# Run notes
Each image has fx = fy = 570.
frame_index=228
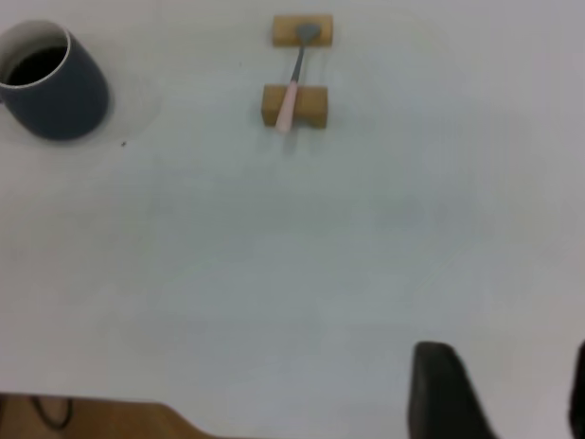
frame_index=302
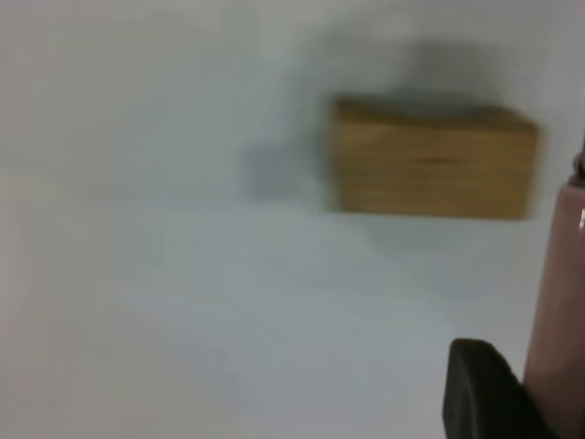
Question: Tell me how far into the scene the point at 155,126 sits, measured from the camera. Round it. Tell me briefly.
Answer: Depth: 24 centimeters.

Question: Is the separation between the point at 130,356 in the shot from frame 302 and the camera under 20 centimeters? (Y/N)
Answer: N

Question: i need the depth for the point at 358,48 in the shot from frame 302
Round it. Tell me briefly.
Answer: That's 22 centimeters.

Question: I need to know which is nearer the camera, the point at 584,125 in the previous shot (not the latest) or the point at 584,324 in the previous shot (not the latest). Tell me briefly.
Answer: the point at 584,324 in the previous shot (not the latest)

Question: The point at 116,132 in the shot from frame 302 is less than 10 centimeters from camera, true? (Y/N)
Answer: N

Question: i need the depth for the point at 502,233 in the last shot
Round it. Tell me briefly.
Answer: The depth is 25 centimeters.

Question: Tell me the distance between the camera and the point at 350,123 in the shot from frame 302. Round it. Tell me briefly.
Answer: It's about 20 centimeters away.

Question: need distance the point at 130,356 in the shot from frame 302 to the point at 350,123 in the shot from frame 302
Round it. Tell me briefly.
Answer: Roughly 17 centimeters in a straight line.

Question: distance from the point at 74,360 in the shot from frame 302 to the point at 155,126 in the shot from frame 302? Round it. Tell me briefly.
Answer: I get 14 centimeters.

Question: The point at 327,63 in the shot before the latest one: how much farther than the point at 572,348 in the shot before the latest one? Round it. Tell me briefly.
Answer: The gap is 14 centimeters.

